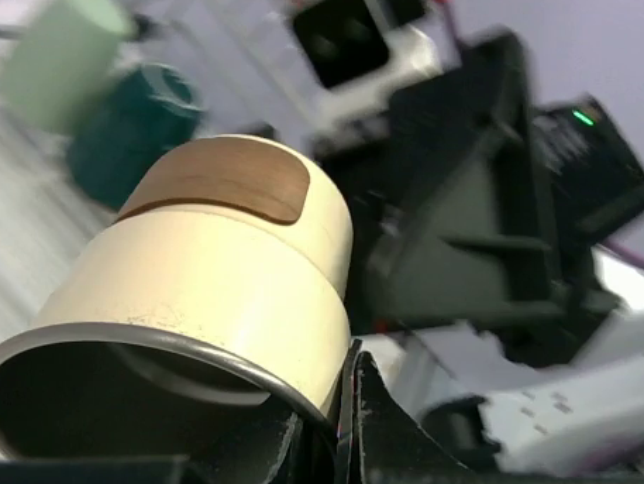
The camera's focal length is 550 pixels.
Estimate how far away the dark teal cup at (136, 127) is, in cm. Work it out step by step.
Real size ≈ 12.2 cm
Endpoints: (78, 186), (185, 79)
Apparent size = √((185 - 78)² + (186 - 79)²) = 151 px
Distance = focal length × real size / apparent size = 550 × 12.2 / 151 = 44.4 cm
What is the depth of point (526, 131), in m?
0.188
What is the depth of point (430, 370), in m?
0.807
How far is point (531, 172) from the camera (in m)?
0.184
